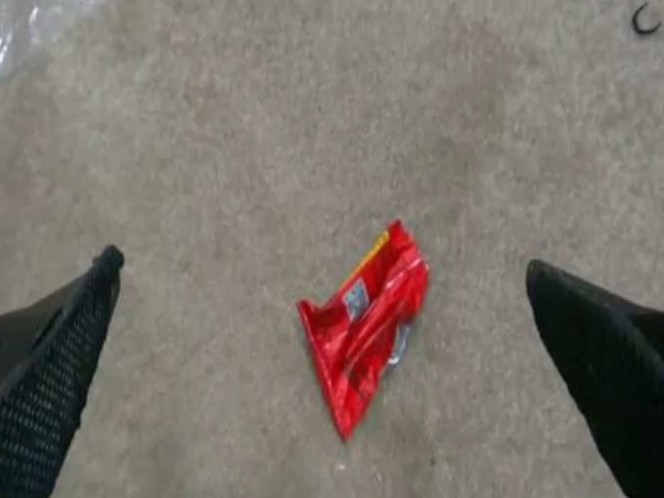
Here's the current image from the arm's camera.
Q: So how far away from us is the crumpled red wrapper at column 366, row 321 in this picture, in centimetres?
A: Estimated at 25.3cm.
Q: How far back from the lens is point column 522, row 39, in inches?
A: Roughly 12.1in.
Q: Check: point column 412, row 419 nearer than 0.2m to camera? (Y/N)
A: N
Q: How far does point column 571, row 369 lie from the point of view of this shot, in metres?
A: I'd say 0.110m.
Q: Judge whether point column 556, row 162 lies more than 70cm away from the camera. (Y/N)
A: N
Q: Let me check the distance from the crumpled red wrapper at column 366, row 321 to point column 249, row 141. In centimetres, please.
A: About 10.7cm apart.
